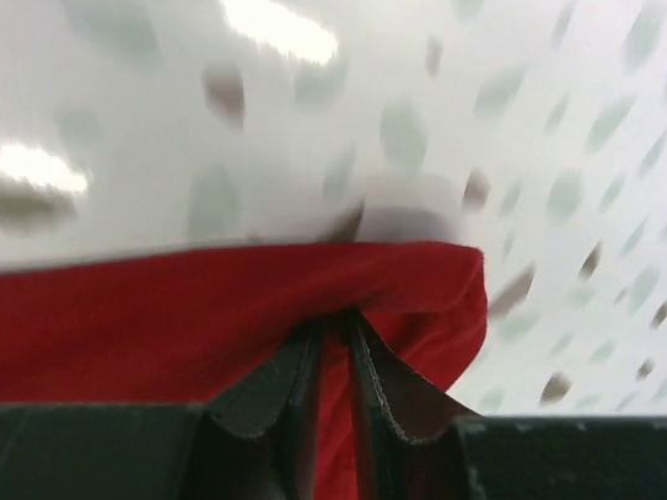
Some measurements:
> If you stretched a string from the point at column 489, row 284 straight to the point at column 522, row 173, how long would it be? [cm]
4.2 cm
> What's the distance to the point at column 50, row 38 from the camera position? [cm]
9.4 cm
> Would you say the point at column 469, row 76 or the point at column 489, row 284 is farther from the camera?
The point at column 489, row 284
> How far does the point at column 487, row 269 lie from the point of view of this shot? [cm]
16.7 cm
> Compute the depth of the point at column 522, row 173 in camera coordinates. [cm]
15.1 cm
